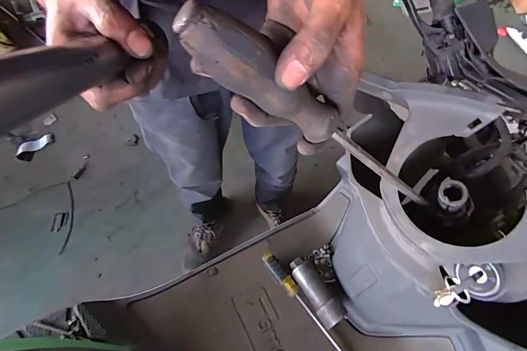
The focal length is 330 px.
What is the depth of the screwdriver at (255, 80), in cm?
24.1
